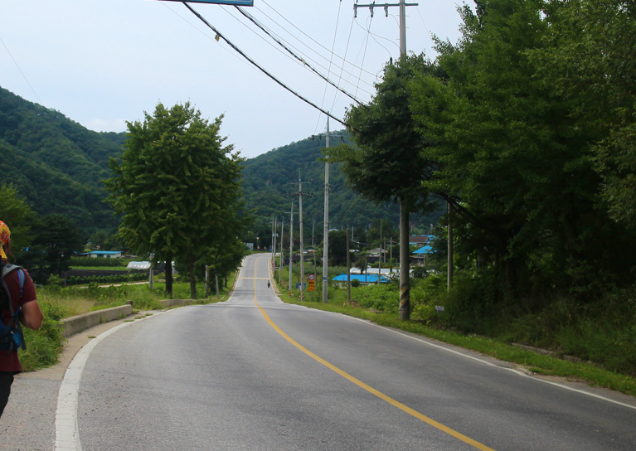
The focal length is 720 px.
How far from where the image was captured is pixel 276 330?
1906 cm

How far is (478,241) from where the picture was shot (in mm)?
25309

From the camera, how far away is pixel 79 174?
56.5 metres

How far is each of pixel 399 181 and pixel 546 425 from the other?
54.6ft

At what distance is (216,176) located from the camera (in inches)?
1725

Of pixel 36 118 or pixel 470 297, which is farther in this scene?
pixel 36 118

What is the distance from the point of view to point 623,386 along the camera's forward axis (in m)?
11.4

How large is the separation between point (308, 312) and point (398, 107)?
11.7 meters

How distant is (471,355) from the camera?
50.7 ft

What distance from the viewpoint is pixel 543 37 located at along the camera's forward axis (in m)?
15.5

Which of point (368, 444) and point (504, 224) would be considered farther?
point (504, 224)

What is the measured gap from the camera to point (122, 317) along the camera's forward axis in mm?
22304

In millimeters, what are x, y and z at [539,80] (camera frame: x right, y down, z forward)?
(5100, -3358, 16728)

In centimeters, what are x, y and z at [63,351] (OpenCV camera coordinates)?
(-434, 214, 1225)

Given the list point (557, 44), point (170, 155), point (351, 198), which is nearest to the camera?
point (557, 44)

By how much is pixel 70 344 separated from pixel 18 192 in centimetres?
4916

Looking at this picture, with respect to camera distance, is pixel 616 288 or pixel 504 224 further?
pixel 504 224

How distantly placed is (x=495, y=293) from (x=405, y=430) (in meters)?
16.6

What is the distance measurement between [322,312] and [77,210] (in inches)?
1662

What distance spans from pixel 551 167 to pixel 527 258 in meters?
5.82

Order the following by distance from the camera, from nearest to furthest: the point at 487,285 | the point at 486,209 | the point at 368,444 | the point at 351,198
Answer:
the point at 368,444
the point at 486,209
the point at 487,285
the point at 351,198

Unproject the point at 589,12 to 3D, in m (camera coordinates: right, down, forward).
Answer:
(4.52, -3.54, 12.08)

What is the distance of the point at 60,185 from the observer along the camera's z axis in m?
59.3
